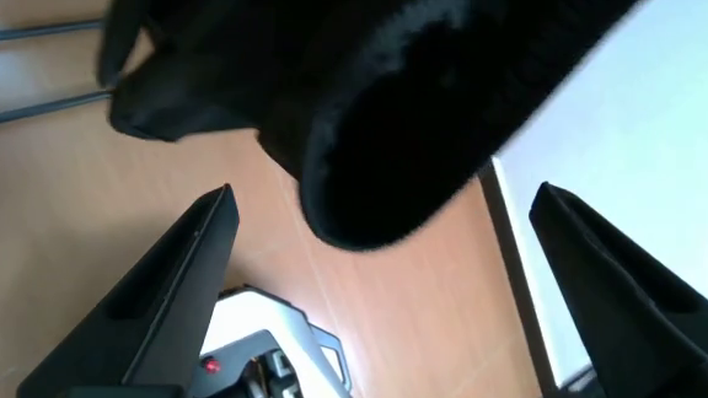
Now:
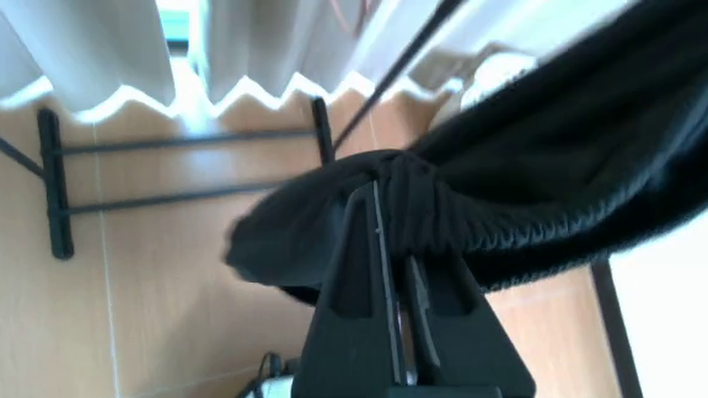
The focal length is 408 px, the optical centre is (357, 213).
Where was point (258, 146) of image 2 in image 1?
[55, 46]
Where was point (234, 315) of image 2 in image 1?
[84, 265]
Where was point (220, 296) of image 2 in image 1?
[58, 247]
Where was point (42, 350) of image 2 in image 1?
out of view
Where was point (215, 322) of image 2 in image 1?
[61, 279]
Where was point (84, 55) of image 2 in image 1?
out of view
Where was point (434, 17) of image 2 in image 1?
out of view
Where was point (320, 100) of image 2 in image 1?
out of view
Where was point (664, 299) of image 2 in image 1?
[529, 157]
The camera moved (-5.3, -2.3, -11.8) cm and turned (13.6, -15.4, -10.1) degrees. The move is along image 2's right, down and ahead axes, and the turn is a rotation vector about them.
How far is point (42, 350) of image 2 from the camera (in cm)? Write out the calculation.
Match in image 1: out of view, so can't triangulate
Estimated depth ≈ 101.6 cm
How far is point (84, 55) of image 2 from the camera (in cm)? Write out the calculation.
Match in image 1: out of view, so can't triangulate
Estimated depth ≈ 93.3 cm
